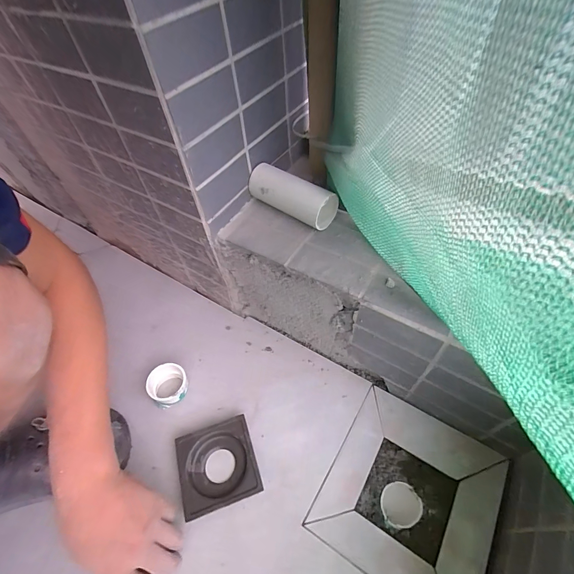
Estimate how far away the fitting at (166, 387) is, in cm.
48.1
